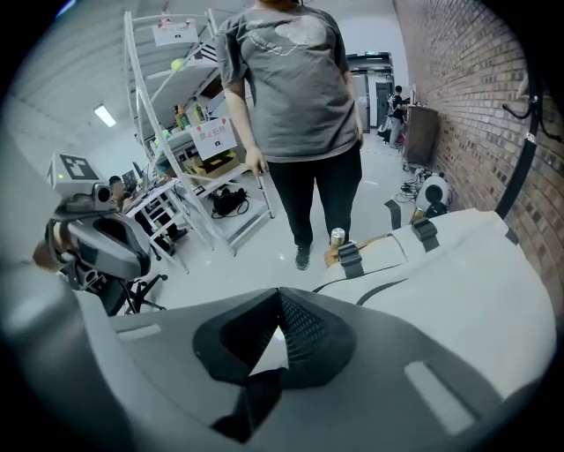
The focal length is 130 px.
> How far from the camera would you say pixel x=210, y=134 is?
690 millimeters
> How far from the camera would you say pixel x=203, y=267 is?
1123 millimeters
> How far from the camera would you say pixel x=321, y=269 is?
906 millimeters
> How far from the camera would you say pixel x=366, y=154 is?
2364 millimeters
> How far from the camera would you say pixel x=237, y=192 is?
1392 millimeters
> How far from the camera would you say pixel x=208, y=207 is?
1603 millimeters
